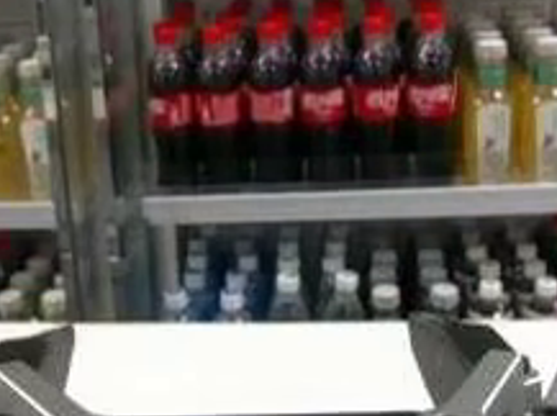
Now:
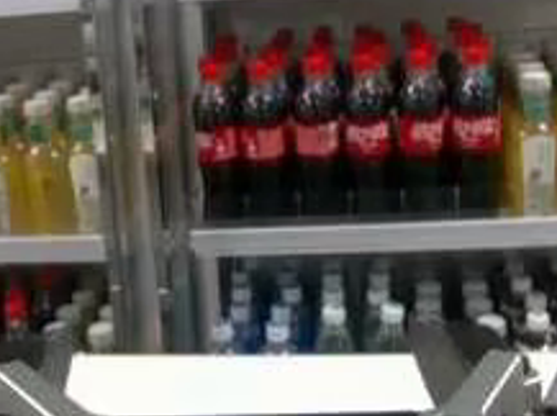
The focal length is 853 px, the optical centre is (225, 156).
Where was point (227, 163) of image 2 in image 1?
[182, 129]
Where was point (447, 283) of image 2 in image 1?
[403, 251]
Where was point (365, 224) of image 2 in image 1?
[321, 192]
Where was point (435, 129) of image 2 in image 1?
[390, 97]
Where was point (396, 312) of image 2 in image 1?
[351, 280]
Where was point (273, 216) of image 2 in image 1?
[227, 184]
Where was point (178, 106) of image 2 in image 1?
[132, 71]
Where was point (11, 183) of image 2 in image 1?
out of view
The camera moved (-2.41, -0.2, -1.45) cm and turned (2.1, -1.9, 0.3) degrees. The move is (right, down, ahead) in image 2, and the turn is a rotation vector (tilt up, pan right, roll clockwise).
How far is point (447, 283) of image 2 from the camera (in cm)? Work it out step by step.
Same point in image 1: (403, 251)
Lens distortion: small
Without the rotation = (403, 251) rotated by (-2.1, 1.9, -0.3) degrees = (434, 283)
Disparity in x = 434 − 447 = -13 px
Pixels from centre = 434 − 225 = 209 px
Depth = (focal length × move right − pixels from centre × move ahead) ÷ disparity = (853 × (-2.41) − 209 × (-1.45)) ÷ (-13) = (-2055.73 − (-303.05)) ÷ (-13) = -1752.68 ÷ (-13) = 134.8 cm
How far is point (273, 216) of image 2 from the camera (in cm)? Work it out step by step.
Same point in image 1: (227, 184)
Lens distortion: small
Without the rotation = (227, 184) rotated by (-2.1, 1.9, -0.3) degrees = (256, 215)
Disparity in x = 256 − 273 = -17 px
Pixels from centre = 256 − 225 = 31 px
Depth = (focal length × move right − pixels from centre × move ahead) ÷ disparity = (853 × (-2.41) − 31 × (-1.45)) ÷ (-17) = (-2055.73 − (-44.95)) ÷ (-17) = -2010.78 ÷ (-17) = 118.3 cm
